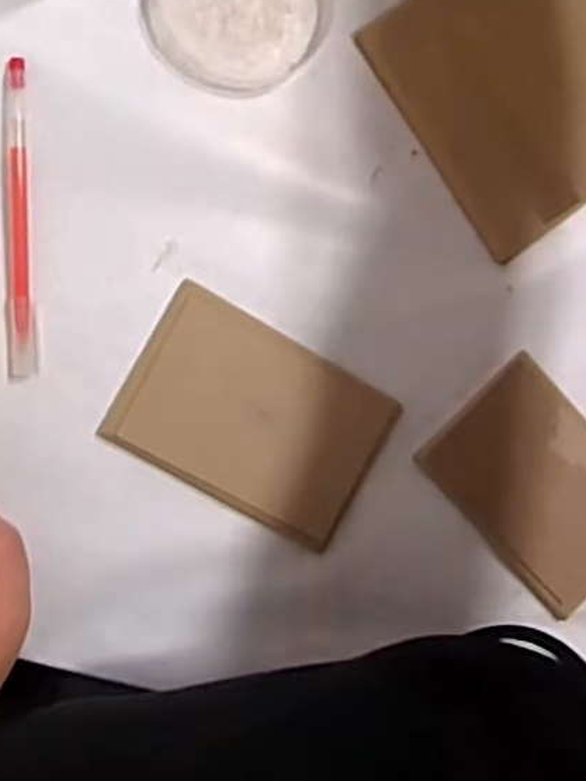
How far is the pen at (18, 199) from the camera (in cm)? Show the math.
Opposite edges: (12, 57), (22, 380)
True size parallel to the image plane ~ 14.9 cm
Size in the image = sqrt((22 - 12)**2 + (380 - 57)**2) = 323 px
Focal length ~ 900 px
Distance from the camera = focal length * true size / size in the image = 900 * 14.9 / 323 = 41.5 cm
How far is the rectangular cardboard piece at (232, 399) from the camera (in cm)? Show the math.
Opposite edges: (139, 355), (364, 480)
True size parallel to the image plane ~ 12.5 cm
Size in the image = sqrt((364 - 139)**2 + (480 - 355)**2) = 257 px
Distance from the camera = focal length * true size / size in the image = 900 * 12.5 / 257 = 43.8 cm
